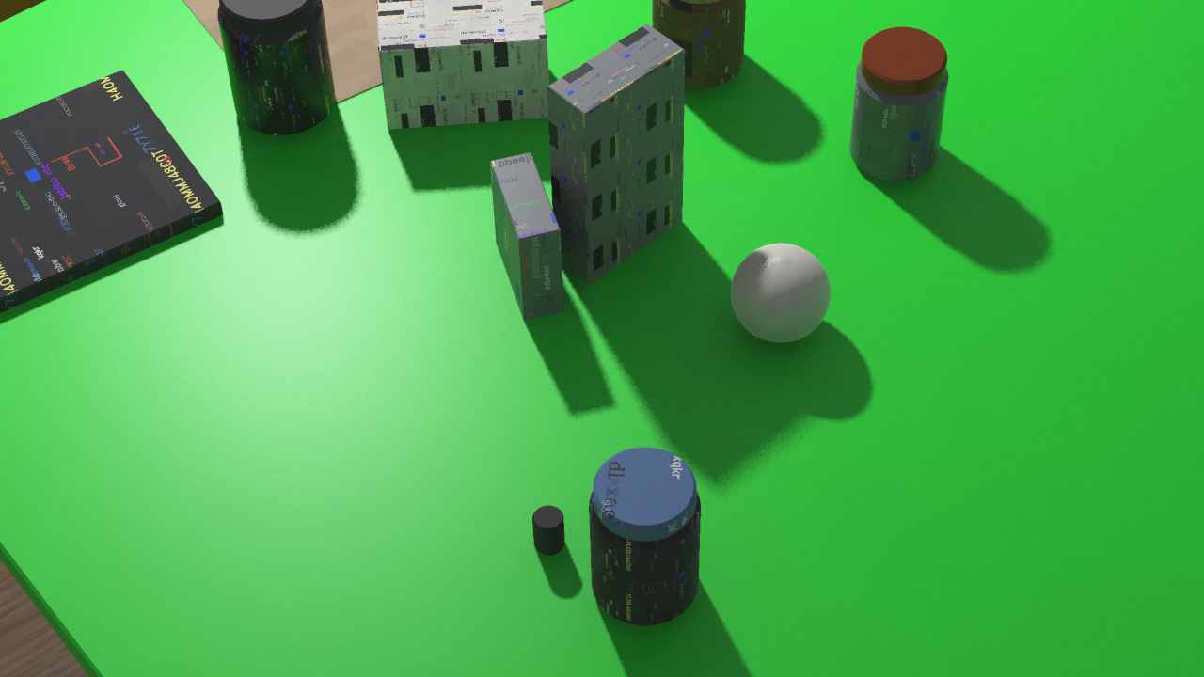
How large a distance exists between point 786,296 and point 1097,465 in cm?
22.7

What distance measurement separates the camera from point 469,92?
1664 mm

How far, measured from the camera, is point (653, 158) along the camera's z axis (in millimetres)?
1547

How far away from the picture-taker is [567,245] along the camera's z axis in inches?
62.08

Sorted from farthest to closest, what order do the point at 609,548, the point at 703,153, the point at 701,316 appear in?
1. the point at 703,153
2. the point at 701,316
3. the point at 609,548

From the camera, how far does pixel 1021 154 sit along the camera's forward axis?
1660 mm

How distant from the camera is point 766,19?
5.773 ft

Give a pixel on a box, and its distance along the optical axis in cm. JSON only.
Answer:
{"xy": [462, 61], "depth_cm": 164.0}

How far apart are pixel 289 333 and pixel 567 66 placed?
32.3cm

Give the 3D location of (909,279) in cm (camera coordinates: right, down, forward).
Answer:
(21.2, -4.1, 158.2)

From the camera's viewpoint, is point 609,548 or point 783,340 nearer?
point 609,548

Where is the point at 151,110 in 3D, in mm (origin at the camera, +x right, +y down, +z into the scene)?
(-331, -168, 1686)

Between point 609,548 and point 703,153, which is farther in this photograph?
point 703,153

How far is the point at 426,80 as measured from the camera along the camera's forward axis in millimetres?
1651

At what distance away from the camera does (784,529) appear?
1446 millimetres

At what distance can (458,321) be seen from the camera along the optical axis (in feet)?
5.131

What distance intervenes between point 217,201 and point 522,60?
0.239 m

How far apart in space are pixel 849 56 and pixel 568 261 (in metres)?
0.300

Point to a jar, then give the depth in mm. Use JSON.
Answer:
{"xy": [644, 536], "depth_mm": 1327}
